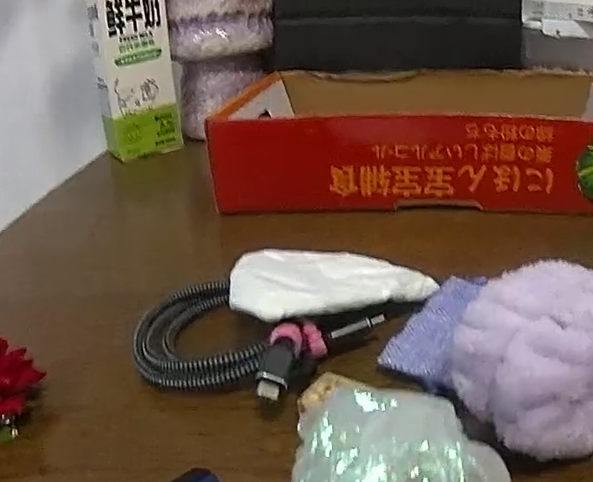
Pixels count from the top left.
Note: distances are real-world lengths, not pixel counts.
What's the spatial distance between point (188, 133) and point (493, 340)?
574 mm
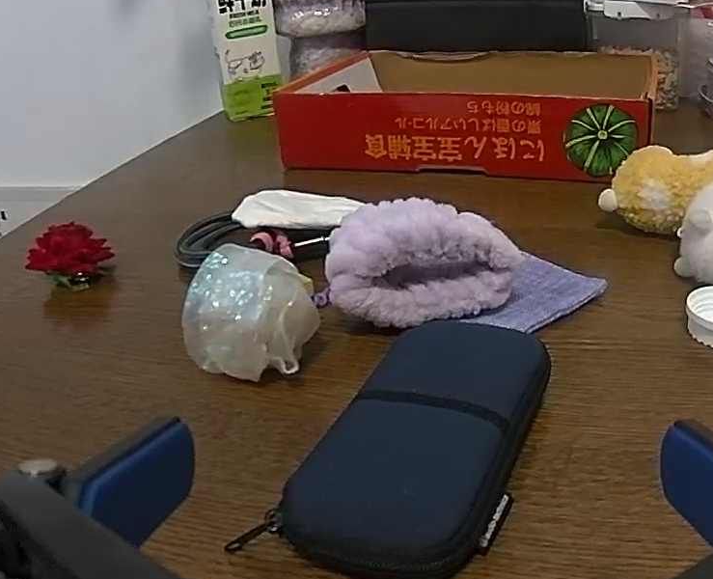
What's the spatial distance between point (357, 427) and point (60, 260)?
285 mm
